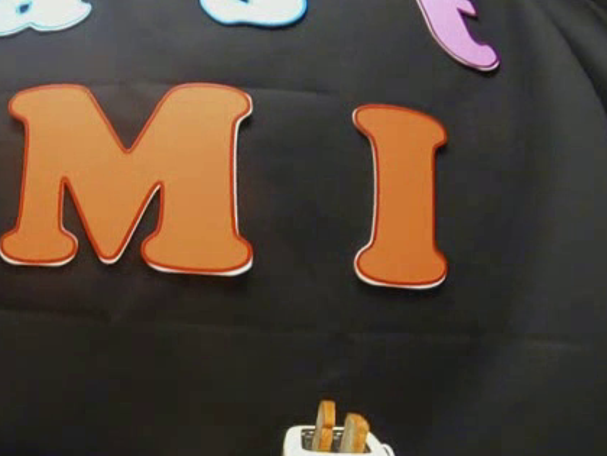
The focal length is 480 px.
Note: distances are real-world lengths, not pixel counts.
(1) What distance is there between pixel (13,382) and pixel (390,29)? A rough figure will do.
Solution: 89 cm
(2) What distance is there between pixel (58,217) and pixel (39,191)? A rough figure will do.
Solution: 5 cm
(3) What distance is there between pixel (175,327) and pixel (45,203)? A rough figure will do.
Solution: 25 cm
(4) Which is more close to camera, pixel (58,217) or pixel (390,29)?
Solution: pixel (58,217)
(5) Which is nearest the camera out of pixel (336,25) and pixel (175,327)?
Solution: pixel (175,327)
